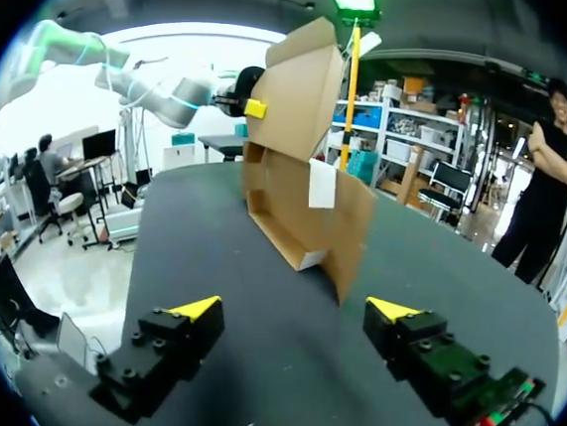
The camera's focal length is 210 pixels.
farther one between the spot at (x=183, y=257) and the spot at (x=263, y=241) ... The spot at (x=263, y=241)
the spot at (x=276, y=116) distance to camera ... 26.6 cm
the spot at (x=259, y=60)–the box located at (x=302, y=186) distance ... 352.4 cm
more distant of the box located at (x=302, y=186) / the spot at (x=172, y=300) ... The box located at (x=302, y=186)
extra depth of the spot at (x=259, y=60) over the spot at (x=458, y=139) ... 112.0 cm
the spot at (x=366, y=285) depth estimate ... 25.0 cm
